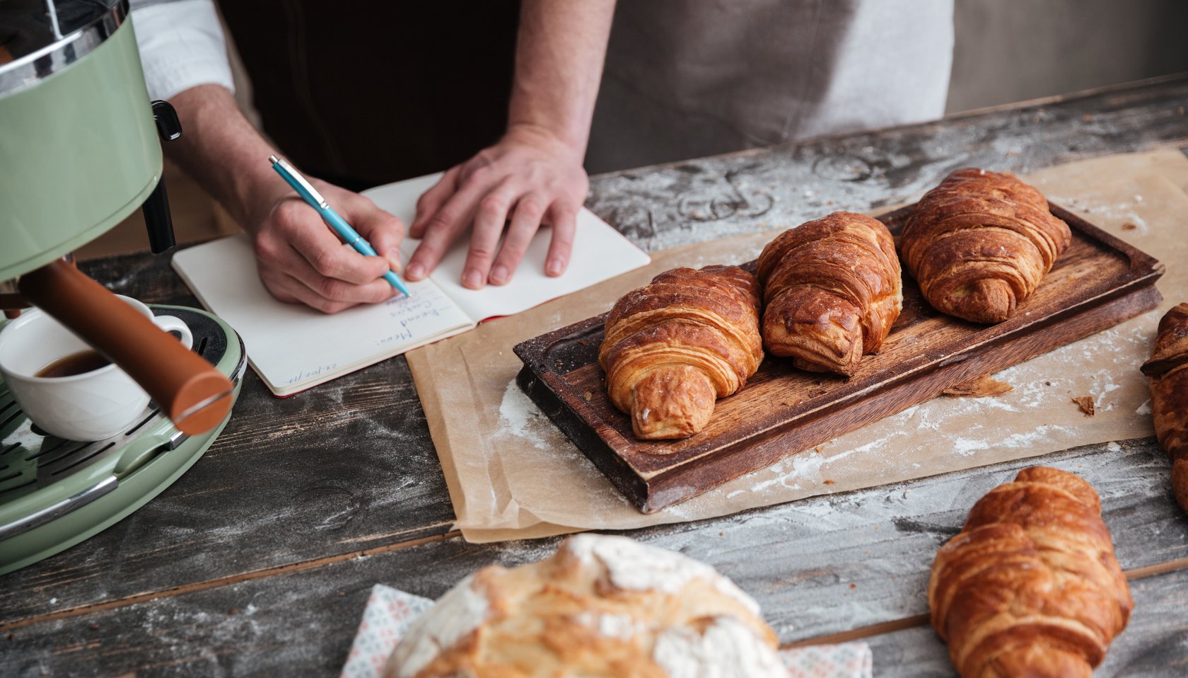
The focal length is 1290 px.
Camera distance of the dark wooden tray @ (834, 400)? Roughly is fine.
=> 29 inches
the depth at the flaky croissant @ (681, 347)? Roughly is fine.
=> 29 inches
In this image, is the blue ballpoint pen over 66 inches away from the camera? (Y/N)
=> N
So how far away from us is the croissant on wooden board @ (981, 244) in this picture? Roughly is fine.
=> 32 inches
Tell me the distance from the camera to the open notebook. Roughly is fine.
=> 35 inches
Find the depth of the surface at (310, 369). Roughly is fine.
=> 33 inches
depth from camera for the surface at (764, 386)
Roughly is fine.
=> 30 inches
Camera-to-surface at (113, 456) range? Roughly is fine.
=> 27 inches
